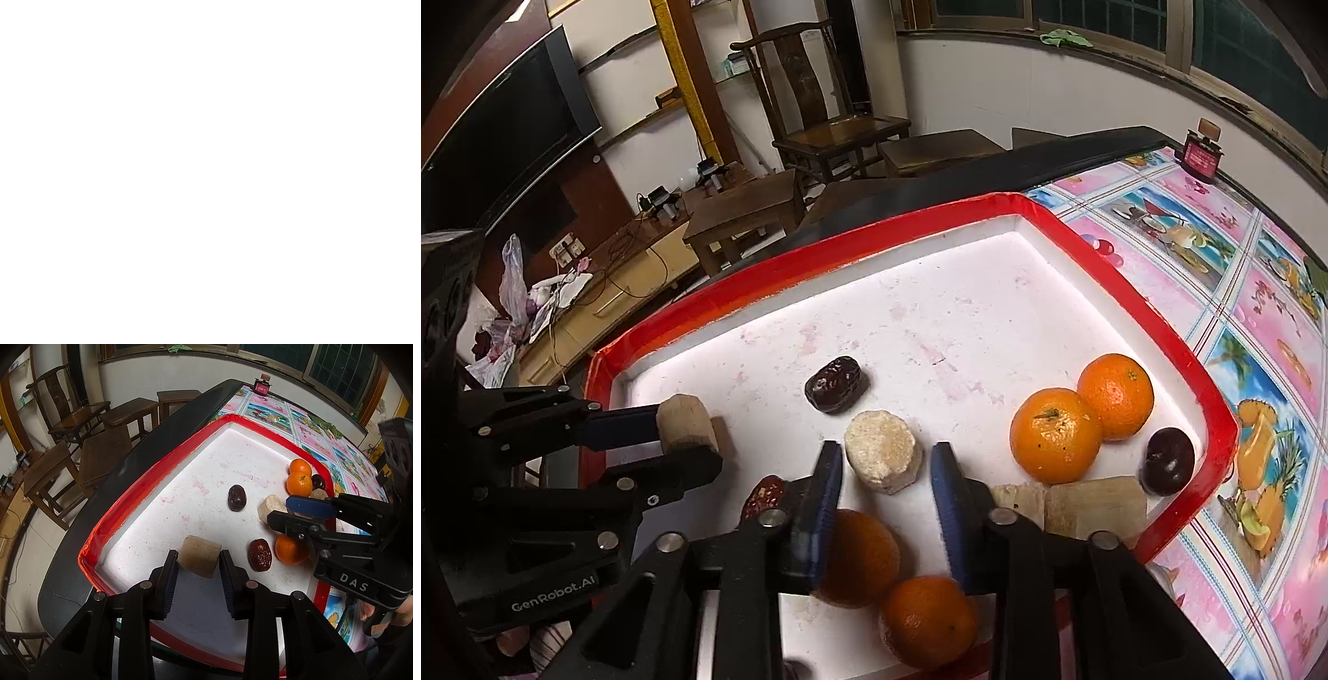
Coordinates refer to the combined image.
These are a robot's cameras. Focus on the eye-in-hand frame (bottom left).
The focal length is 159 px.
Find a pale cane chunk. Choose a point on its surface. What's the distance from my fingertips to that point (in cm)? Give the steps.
Where the fingertips would meet: at (197, 555), depth ≈ 13.1 cm
Pale cane chunk: at (200, 560), depth ≈ 10.7 cm
Forward = object depth - fingertip depth = 10.7 - 13.1 = -2.4 cm
Right of the fingertips ≈ 0.2 cm
Down from the fingertips ≈ -0.2 cm
Straight-line distance = √(forward² + right² + down²) = √((-2.4)² + 0.2² + (-0.2)²) = 2.4 cm
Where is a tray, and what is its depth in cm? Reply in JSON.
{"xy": [160, 465], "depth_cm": 14.7}
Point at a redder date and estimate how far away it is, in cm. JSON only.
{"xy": [260, 555], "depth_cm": 12.4}
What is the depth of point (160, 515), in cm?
15.0
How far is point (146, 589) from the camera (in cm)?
7.3
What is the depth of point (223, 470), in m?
0.192
